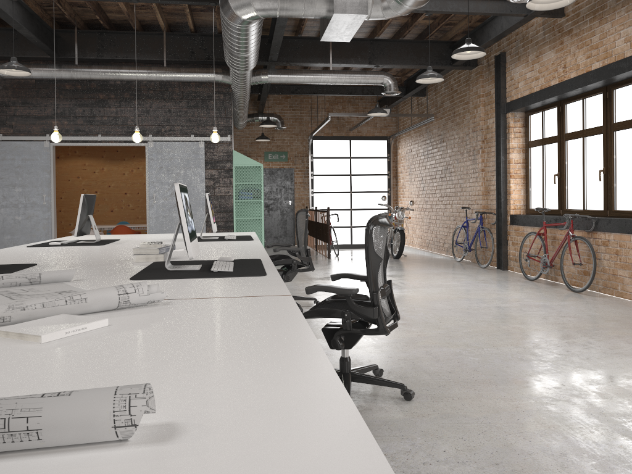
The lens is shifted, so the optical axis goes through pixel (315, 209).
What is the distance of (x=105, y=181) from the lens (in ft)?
46.3

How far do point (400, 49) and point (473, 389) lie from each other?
755 cm

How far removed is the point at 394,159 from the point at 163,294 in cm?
1353

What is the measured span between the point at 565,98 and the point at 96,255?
21.5ft

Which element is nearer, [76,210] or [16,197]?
[16,197]

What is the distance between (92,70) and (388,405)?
757 cm

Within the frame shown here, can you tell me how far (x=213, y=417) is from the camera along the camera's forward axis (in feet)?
3.13

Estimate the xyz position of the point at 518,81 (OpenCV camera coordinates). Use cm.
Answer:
(315, -198, 849)

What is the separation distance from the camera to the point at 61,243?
5.29 meters

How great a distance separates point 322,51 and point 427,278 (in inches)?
171

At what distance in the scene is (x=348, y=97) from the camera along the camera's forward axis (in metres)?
15.0

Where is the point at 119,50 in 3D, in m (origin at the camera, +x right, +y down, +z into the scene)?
(-3.26, -2.64, 9.08)

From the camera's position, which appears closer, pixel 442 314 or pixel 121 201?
pixel 442 314

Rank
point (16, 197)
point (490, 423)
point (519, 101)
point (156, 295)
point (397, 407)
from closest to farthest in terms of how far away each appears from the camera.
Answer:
point (156, 295) < point (490, 423) < point (397, 407) < point (519, 101) < point (16, 197)

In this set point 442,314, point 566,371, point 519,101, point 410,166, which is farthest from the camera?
point 410,166

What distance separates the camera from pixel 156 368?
1.24 m

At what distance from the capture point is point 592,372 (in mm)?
3609

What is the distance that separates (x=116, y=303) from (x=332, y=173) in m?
13.1

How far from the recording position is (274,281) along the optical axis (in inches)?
102

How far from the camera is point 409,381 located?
11.4 feet

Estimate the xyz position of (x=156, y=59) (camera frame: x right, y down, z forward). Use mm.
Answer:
(-2648, -2486, 9073)

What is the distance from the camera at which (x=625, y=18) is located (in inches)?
242

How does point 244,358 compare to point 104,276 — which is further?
point 104,276
